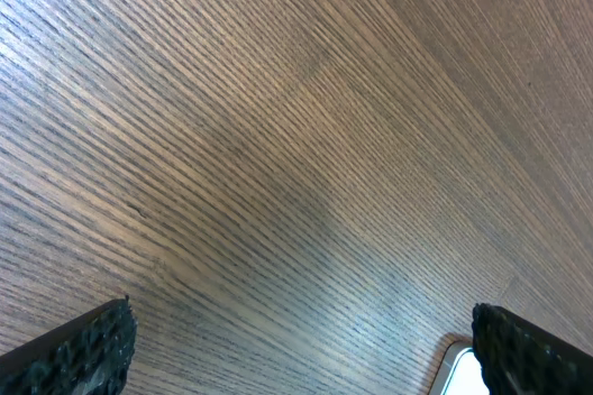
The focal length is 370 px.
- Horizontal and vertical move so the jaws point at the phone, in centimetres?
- 7.9 cm right, then 9.7 cm down.
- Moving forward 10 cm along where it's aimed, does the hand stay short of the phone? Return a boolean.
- False
